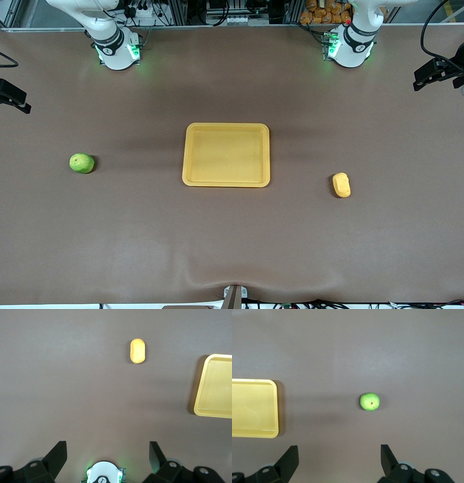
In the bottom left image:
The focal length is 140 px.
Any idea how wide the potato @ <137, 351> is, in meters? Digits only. 0.056
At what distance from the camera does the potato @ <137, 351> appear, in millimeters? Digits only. 518
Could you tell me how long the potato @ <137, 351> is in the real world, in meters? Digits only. 0.091
